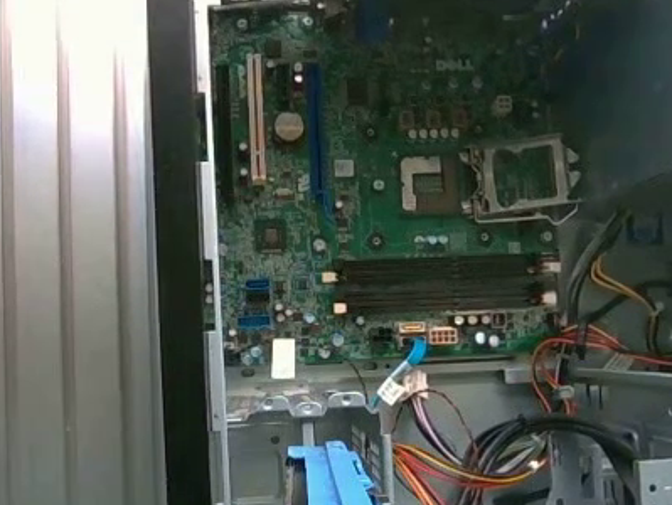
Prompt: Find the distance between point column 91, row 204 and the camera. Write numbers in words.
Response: Eighteen inches

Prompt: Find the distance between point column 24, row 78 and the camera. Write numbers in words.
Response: Nineteen inches

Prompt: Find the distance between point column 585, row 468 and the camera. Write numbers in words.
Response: Sixteen inches

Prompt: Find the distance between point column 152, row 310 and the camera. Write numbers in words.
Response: Eighteen inches

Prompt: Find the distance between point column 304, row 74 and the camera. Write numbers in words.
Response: Nineteen inches

